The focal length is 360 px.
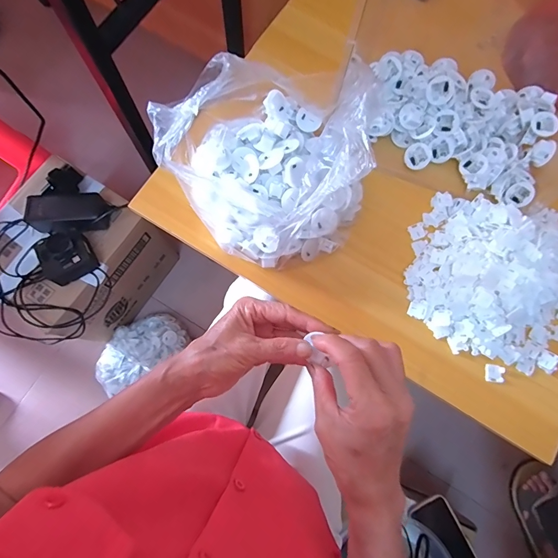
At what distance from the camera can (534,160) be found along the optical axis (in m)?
0.459

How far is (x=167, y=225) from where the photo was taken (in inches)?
19.38

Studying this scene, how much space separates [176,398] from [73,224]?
48.3 centimetres

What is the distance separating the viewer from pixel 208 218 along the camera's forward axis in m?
0.420

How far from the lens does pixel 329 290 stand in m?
0.450

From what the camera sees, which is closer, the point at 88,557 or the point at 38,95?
the point at 88,557

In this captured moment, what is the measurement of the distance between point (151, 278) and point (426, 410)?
737 millimetres

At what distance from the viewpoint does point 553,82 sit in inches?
19.72

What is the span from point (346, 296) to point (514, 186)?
26.1 centimetres

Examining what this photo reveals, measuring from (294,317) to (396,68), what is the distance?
38.3 cm

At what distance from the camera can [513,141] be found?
1.563ft

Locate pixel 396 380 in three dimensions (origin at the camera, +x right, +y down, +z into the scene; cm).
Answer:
(8.4, 7.3, 25.5)

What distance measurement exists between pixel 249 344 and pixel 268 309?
3.7 cm

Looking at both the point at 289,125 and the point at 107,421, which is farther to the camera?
the point at 289,125

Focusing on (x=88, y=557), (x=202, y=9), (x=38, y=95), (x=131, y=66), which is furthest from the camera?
(x=38, y=95)

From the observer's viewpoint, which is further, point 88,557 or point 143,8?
point 143,8

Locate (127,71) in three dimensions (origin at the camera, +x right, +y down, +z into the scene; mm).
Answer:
(-271, -370, 634)

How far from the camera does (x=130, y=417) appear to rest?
1.009 ft

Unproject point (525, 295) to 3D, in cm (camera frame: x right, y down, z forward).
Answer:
(29.0, 1.9, 41.8)

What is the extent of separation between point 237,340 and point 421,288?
10.19 inches

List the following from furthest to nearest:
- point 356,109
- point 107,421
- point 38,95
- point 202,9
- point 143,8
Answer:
1. point 38,95
2. point 202,9
3. point 143,8
4. point 356,109
5. point 107,421

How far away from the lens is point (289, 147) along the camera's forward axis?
0.429 metres

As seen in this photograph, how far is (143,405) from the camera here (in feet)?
1.001
